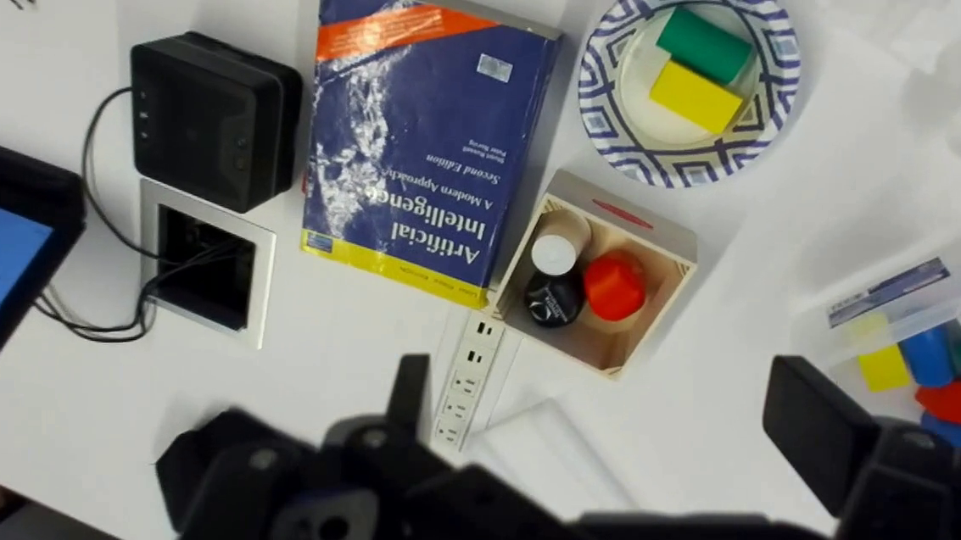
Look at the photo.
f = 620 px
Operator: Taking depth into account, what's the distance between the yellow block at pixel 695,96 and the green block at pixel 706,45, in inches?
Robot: Around 1.4 inches.
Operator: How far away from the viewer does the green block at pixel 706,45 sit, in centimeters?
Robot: Around 44.1 centimeters.
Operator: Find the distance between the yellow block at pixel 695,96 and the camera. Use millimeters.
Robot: Around 455 millimeters.
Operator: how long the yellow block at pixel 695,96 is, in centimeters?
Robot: Around 6.2 centimeters.
